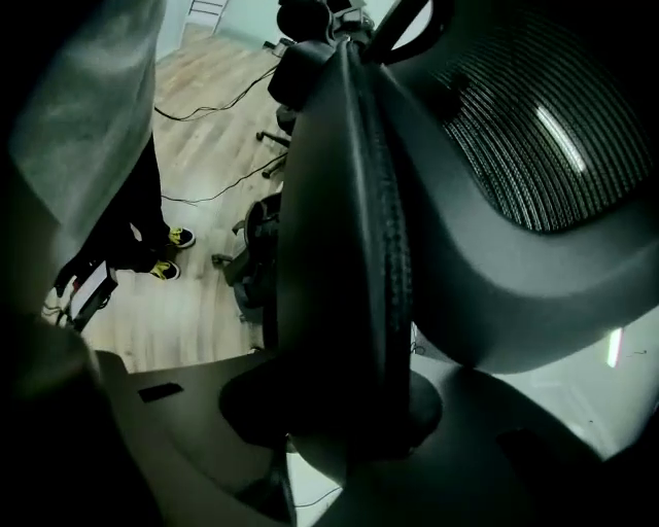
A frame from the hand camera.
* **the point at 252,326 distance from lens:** 0.873 metres
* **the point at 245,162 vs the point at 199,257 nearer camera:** The point at 199,257
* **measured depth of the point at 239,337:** 0.808 metres
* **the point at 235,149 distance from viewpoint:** 0.898 metres
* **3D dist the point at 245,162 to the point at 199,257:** 0.762 metres
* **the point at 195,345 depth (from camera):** 0.638 metres
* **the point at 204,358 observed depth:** 0.652 metres
